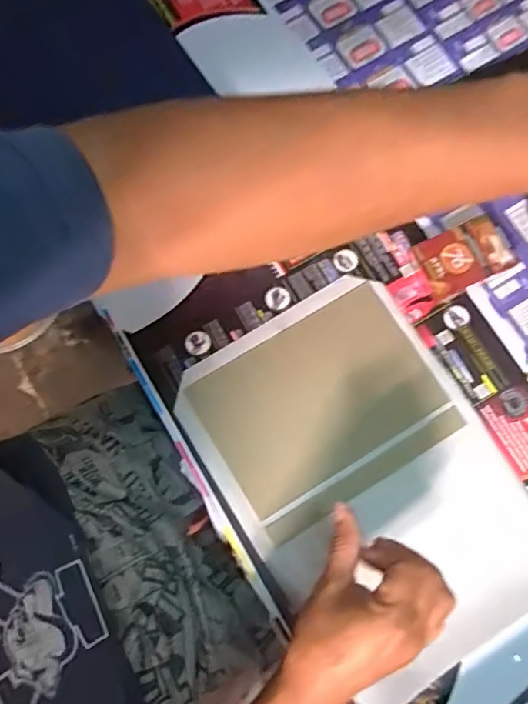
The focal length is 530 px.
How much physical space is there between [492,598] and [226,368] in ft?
1.054

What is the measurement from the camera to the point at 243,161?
26.8 cm

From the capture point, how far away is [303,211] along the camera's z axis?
0.274 metres

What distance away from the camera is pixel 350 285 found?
0.536m

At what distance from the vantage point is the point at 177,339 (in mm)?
536

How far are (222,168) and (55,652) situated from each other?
33.4 cm

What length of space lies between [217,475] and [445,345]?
253mm

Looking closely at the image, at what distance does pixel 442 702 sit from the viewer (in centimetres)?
41.9

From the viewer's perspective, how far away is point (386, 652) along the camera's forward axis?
1.032 ft

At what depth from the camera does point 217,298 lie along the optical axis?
0.545 meters

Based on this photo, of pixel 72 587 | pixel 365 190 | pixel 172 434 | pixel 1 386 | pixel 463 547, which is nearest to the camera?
pixel 365 190

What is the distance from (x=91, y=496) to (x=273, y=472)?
17.5 cm

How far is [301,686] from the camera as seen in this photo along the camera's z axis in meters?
0.324

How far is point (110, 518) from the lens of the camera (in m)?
0.507

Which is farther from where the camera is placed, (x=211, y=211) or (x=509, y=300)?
(x=509, y=300)

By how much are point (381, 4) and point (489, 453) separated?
0.510m

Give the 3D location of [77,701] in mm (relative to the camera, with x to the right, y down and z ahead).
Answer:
(-126, 237, 356)

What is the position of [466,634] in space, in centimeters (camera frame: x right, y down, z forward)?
(17.6, 24.6, 43.0)

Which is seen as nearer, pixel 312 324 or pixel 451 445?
pixel 451 445

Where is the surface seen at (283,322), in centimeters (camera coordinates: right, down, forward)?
(2.0, -2.7, 52.8)

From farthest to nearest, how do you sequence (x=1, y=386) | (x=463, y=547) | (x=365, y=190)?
(x=1, y=386) → (x=463, y=547) → (x=365, y=190)

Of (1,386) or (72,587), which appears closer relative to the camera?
(72,587)

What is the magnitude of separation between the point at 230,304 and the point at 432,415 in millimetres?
224
